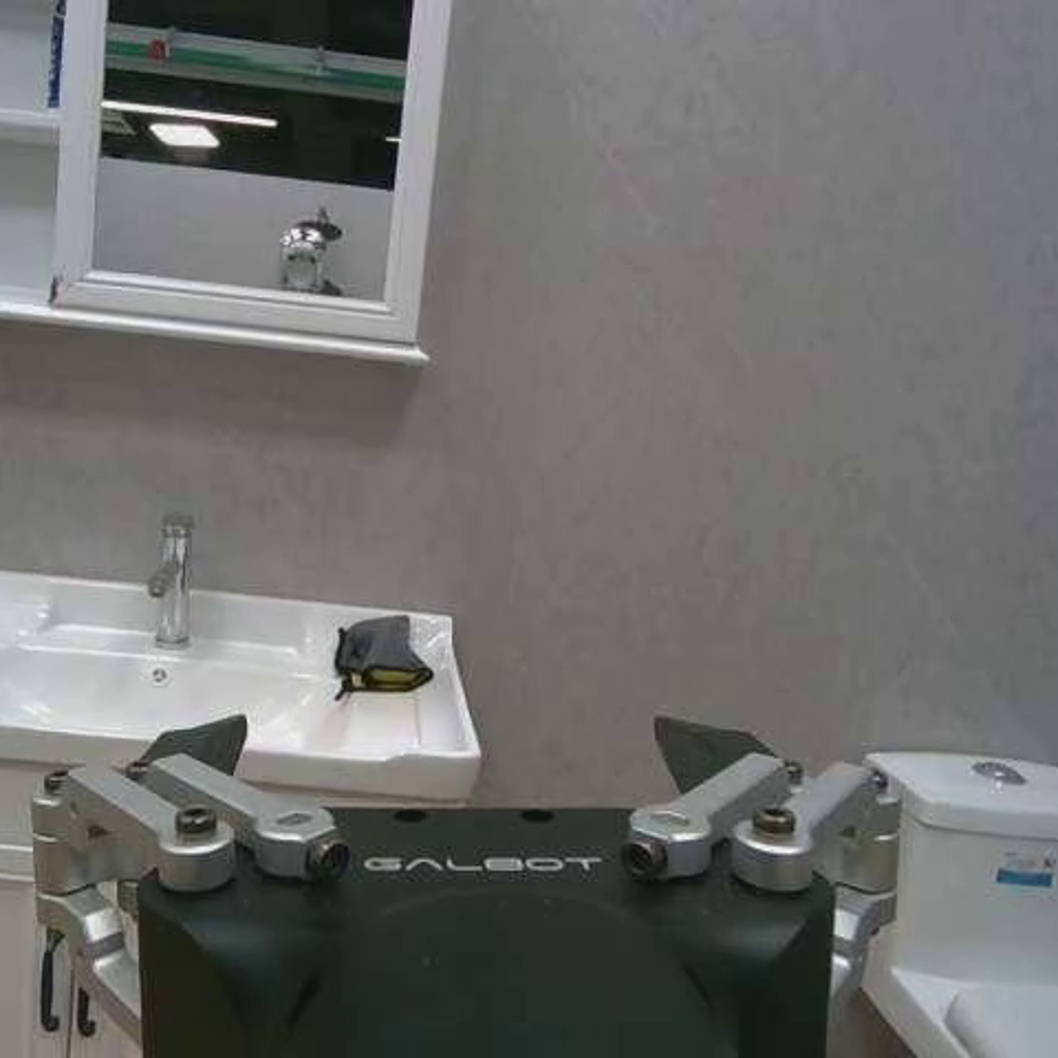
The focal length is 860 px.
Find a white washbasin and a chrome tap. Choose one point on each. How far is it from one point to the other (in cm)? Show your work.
White washbasin: pixel (47, 671), depth ≈ 114.1 cm
Chrome tap: pixel (168, 585), depth ≈ 116.8 cm
Difference across the image ≈ 19.3 cm
Depth difference = 116.8 − 114.1 = 2.7 cm
Total distance = √(difference across the image² + depth difference²) = √(19.3² + 2.7²) = 19.5 cm
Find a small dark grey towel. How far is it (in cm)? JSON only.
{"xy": [373, 660], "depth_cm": 112.8}
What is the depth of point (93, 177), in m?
1.064
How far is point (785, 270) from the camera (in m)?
1.194
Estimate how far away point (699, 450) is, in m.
1.239
